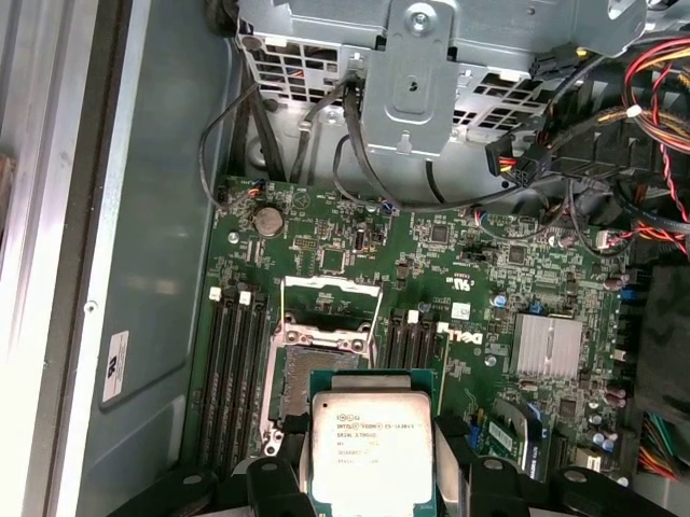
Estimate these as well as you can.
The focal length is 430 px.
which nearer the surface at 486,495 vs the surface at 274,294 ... the surface at 486,495
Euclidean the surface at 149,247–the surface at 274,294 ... 10.8 centimeters
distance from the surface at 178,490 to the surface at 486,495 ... 7.0 centimeters
